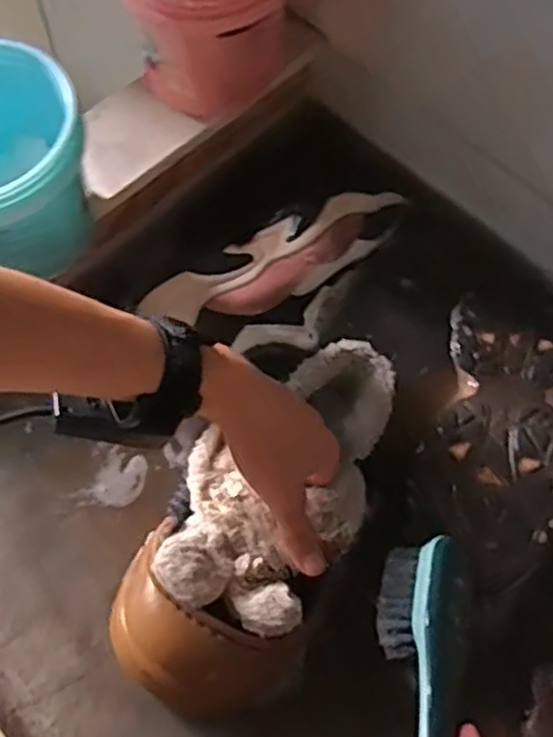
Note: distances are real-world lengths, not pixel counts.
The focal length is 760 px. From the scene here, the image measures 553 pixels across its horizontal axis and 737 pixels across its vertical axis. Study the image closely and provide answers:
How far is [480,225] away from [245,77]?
22.7 cm

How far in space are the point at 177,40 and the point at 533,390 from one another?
346mm

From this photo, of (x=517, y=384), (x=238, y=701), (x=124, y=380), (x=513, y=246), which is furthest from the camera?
(x=513, y=246)

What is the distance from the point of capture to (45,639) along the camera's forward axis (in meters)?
0.46

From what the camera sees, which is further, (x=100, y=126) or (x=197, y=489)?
(x=100, y=126)

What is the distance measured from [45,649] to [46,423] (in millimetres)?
170

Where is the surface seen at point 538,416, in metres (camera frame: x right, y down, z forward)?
(0.178, 0.032, 0.540)

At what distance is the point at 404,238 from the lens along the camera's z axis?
0.61 meters

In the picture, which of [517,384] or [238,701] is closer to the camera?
[238,701]

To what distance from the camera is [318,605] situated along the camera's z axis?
0.50 metres

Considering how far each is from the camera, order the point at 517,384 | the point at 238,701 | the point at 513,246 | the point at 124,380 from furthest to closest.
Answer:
the point at 513,246, the point at 517,384, the point at 238,701, the point at 124,380

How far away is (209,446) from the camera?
495mm

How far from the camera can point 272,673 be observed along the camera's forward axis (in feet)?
1.59

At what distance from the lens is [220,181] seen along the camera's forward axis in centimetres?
63.7

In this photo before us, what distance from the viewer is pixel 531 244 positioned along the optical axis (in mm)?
636

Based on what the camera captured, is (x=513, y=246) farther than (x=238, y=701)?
Yes

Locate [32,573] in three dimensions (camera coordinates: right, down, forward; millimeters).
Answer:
(-159, 132, 481)

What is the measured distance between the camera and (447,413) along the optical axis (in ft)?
1.81

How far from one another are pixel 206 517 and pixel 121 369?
0.16 metres

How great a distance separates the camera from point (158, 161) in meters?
0.55

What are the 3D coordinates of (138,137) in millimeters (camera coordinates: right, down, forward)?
(-105, -174, 555)

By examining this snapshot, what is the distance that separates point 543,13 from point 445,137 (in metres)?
0.11

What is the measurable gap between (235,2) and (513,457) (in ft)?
1.15
